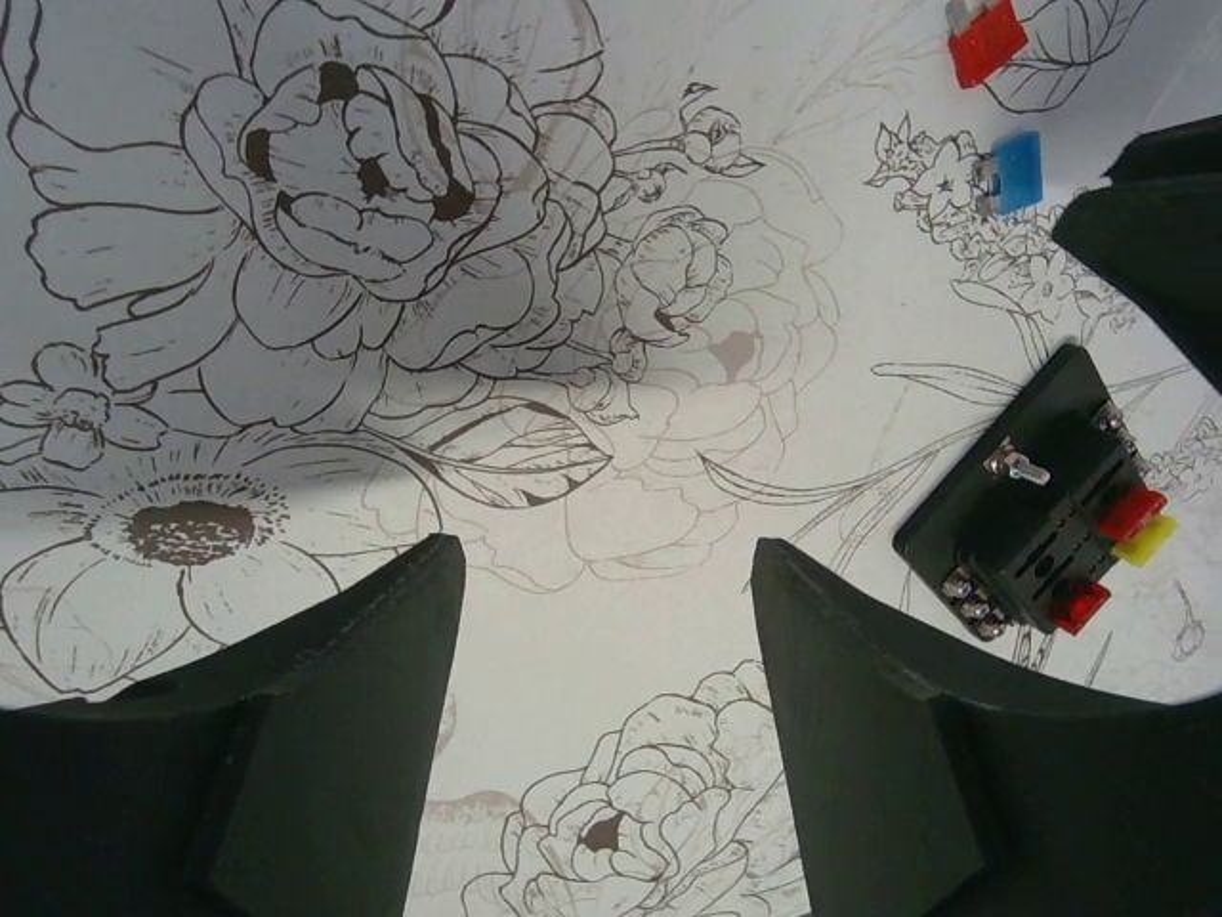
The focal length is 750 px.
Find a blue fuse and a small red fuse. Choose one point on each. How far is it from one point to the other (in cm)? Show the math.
Blue fuse: pixel (1007, 172), depth ≈ 19.6 cm
Small red fuse: pixel (1089, 597), depth ≈ 24.1 cm
Difference in the image plane ≈ 13.1 cm
Depth difference = 24.1 − 19.6 = 4.5 cm
Total distance = √(difference in the image plane² + depth difference²) = √(13.1² + 4.5²) = 13.9 cm
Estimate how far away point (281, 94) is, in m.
0.132
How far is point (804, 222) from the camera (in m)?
0.182
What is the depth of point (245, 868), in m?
0.070
